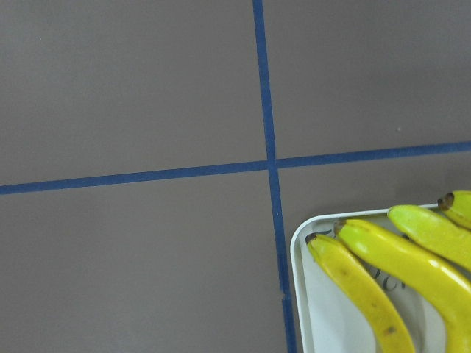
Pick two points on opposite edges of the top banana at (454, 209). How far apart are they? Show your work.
Physical size ≈ 2.7 cm
Edges: (454, 191), (454, 221)
Size in the image = 221 - 191 = 30 px
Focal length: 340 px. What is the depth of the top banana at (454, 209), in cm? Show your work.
Depth = focal length × physical size / size in the image = 340 × 2.7 / 30 = 30.6 cm
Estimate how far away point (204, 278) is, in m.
0.36
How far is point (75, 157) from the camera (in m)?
0.37
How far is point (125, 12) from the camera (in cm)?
36.5
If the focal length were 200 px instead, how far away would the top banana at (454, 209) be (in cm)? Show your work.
Depth = focal length × physical size / size in the image = 200 × 2.7 / 30 = 18.0 cm
